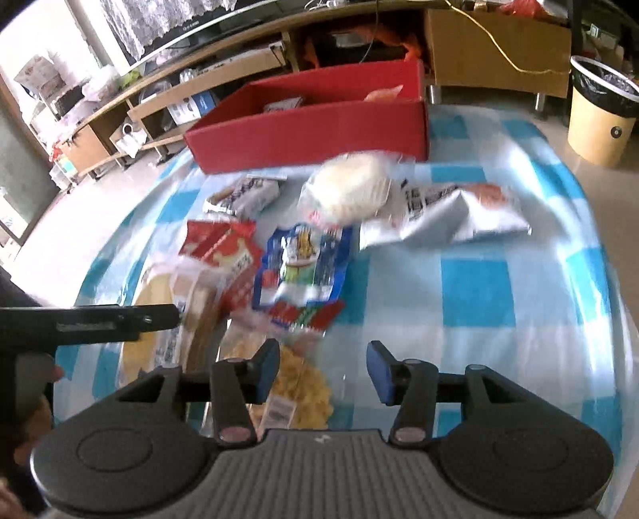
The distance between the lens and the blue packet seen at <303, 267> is 210 mm.
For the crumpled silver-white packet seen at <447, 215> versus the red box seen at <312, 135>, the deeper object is the red box.
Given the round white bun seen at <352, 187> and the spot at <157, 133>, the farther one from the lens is the spot at <157, 133>.
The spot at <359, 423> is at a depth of 174 mm.
